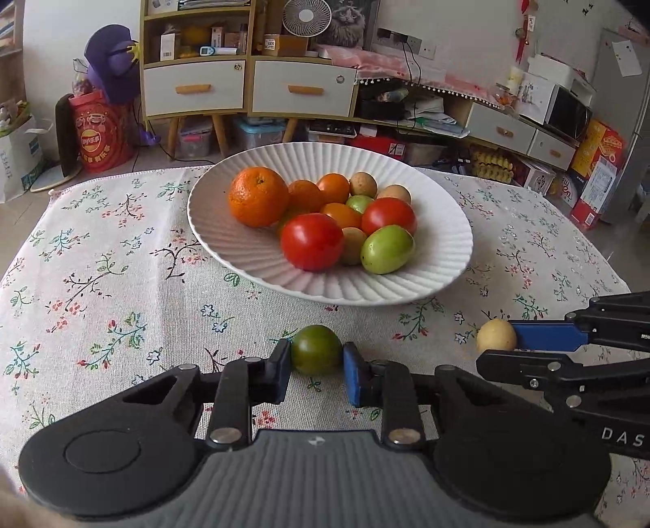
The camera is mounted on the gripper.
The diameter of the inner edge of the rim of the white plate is 19cm.
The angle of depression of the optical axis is 42 degrees.
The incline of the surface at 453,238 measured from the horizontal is 32 degrees.
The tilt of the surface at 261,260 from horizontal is 28 degrees.
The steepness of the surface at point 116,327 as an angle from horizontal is 0 degrees.
